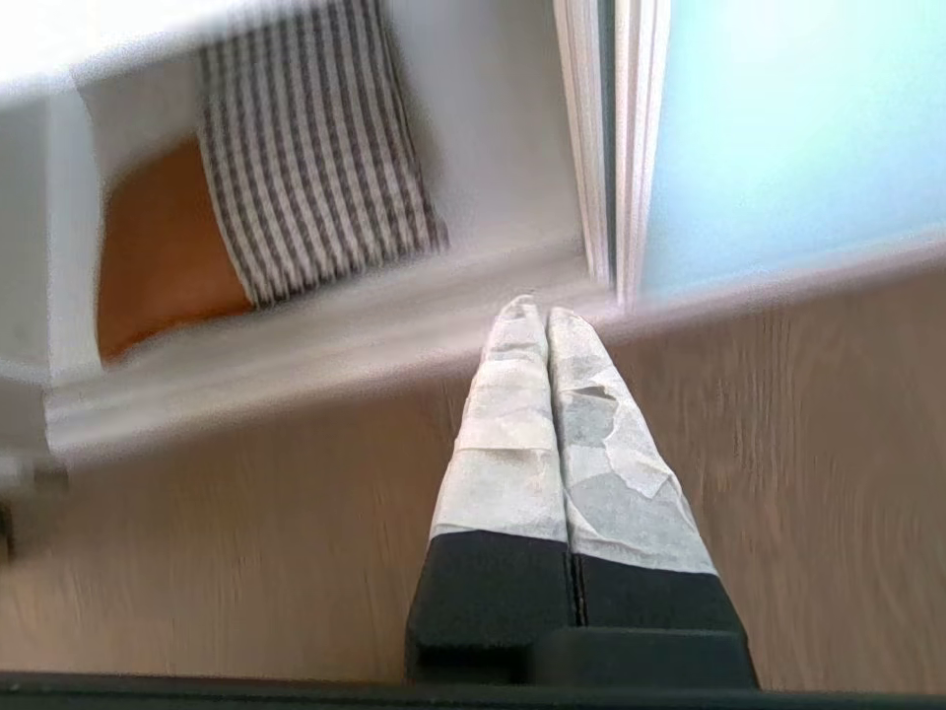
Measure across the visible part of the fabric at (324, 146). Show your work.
Actual size ≈ 22.6 cm
Edge pixels: (209, 180), (405, 123)
Size in the image = √((405 - 209)² + (180 - 123)²) = 204 px
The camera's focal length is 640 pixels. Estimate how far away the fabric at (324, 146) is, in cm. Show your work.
Depth = focal length · actual size / size in the image = 640 · 22.6 / 204 = 70.9 cm
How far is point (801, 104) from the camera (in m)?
0.393
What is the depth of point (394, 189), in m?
0.666
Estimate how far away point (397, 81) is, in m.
0.760
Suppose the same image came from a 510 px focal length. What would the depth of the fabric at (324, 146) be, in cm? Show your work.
Depth = focal length · actual size / size in the image = 510 · 22.6 / 204 = 56.5 cm
